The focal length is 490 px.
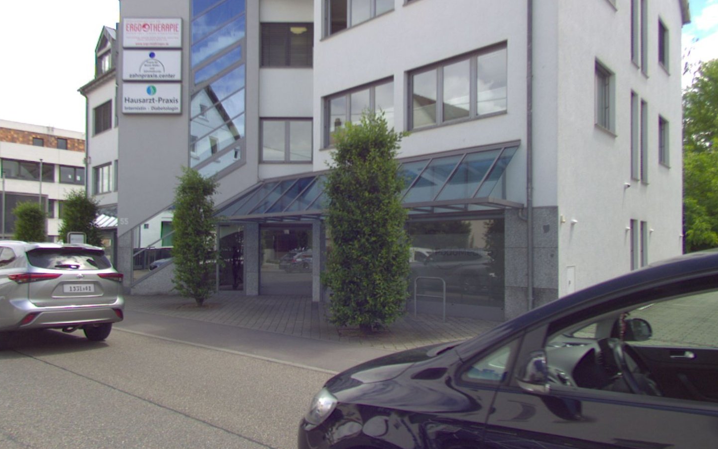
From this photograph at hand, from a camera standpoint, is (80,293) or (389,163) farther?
(389,163)

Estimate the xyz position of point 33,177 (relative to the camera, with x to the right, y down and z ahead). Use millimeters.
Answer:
(-36057, -5081, 51901)

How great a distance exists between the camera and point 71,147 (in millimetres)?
52494

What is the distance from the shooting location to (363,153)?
362 inches

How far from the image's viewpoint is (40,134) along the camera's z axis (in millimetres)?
50128

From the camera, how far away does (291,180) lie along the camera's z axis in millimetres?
15514

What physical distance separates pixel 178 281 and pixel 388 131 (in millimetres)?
7350

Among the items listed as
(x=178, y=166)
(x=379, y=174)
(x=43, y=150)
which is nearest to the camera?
(x=379, y=174)

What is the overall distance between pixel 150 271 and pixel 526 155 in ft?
39.6

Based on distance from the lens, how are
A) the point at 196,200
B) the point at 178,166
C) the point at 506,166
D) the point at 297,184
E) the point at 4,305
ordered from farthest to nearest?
the point at 178,166 → the point at 297,184 → the point at 196,200 → the point at 506,166 → the point at 4,305

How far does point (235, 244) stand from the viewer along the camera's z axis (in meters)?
20.7

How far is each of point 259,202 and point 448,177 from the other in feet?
19.6

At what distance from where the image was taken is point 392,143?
9.23m

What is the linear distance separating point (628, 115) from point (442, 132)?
597 cm

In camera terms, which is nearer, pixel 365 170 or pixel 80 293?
pixel 80 293

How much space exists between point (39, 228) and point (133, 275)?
1964 centimetres

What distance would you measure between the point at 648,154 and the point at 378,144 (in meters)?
11.0

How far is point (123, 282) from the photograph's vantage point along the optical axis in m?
7.59

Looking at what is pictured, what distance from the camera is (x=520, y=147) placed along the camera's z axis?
10852 mm

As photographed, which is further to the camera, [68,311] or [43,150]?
[43,150]

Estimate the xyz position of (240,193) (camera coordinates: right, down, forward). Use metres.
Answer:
(-3.97, -1.03, 16.34)

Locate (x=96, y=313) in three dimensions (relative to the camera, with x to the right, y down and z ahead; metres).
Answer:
(-3.97, 1.31, 7.10)

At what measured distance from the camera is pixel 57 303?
669 centimetres
